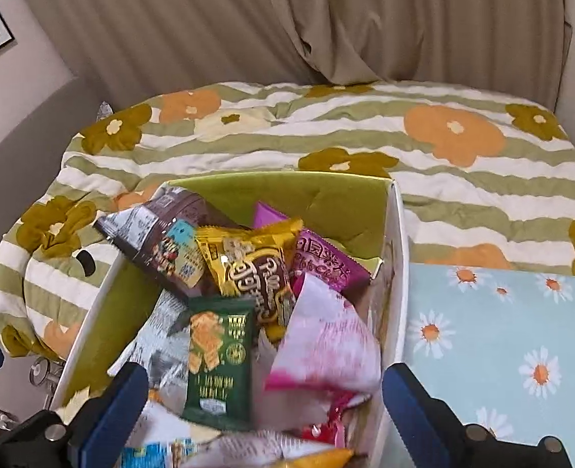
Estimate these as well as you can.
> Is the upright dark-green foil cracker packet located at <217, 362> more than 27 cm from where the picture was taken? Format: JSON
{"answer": false}
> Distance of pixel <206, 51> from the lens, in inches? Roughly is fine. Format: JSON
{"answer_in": 45}
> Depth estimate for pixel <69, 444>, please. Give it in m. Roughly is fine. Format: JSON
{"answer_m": 0.05}
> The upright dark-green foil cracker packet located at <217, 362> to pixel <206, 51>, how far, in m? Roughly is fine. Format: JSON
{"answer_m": 1.32}
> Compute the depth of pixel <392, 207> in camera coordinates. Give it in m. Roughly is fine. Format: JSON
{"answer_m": 0.26}
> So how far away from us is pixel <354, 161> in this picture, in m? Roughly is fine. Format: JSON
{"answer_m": 0.73}
